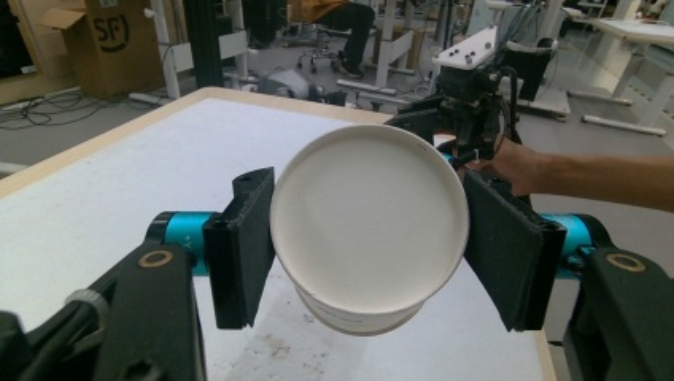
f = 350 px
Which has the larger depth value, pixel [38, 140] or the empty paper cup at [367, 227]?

pixel [38, 140]

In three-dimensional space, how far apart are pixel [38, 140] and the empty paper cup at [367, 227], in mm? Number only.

2139

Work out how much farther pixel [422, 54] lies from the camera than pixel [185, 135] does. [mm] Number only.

3018

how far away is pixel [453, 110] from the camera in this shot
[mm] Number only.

355

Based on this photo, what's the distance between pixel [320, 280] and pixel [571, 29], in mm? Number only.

5269

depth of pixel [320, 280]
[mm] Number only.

84

